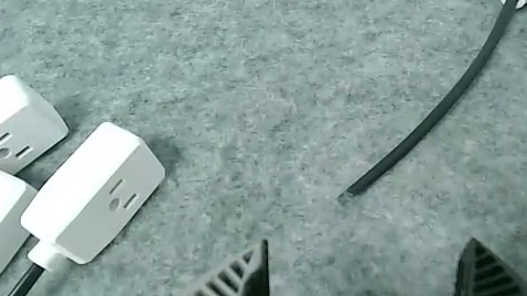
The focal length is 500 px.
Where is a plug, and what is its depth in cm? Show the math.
Position in the image: (96, 192)
Endpoints: (34, 261), (143, 141)
Size in the image = √((143 - 34)² + (261 - 141)²) = 162 px
Physical size ≈ 5.6 cm
Depth = focal length × physical size / size in the image = 500 × 5.6 / 162 = 17.3 cm
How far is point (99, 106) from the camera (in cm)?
21.7
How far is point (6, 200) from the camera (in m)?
0.185
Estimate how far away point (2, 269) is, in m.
0.189
